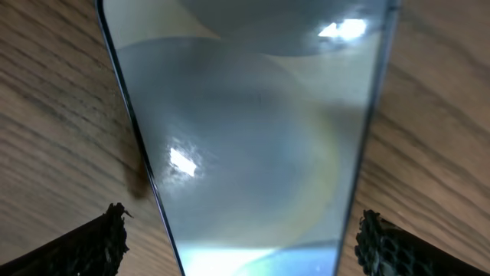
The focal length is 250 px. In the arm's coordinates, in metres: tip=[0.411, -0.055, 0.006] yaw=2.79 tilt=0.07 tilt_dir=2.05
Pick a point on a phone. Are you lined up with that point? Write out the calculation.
Phone: at (249, 75)
Spot straight below the gripper: (242, 205)
Gap right in the picture ≈ 0.002 m
Gap up in the picture ≈ 0.055 m
Picture right, in the arm's axes = (cos(yaw), sin(yaw)) = (cos(2.79), sin(2.79)) = (-0.939, 0.344)
Picture up, in the arm's axes = (-sin(yaw), cos(yaw)) = (-0.344, -0.939)
Move = gap right × picture right + gap up × picture up = 0.002 × (-0.939, 0.344) + 0.055 × (-0.344, -0.939) = (-0.021, -0.051) m
Target = tip + move = (0.411, -0.055) + (-0.021, -0.051) = (0.390, -0.106) m
Distance to move = √((-0.021)² + (-0.051)²) = 0.055 m
Lined up (within 0.02 m)? 0.055 ≥ 0.02, so no
